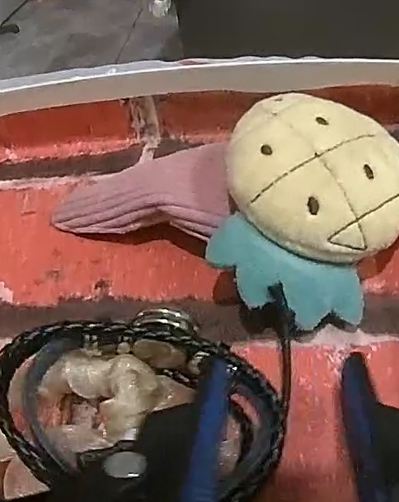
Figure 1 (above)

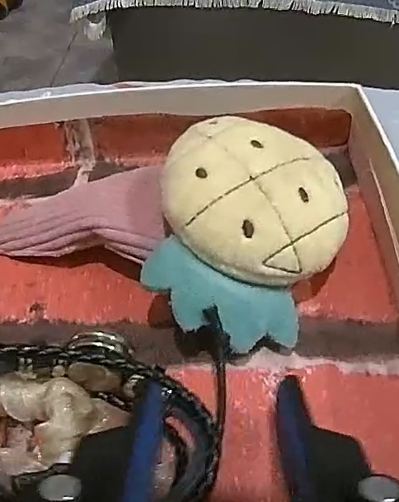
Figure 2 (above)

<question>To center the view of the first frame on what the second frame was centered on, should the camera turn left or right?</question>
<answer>right</answer>
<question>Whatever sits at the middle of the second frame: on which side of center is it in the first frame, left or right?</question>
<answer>right</answer>
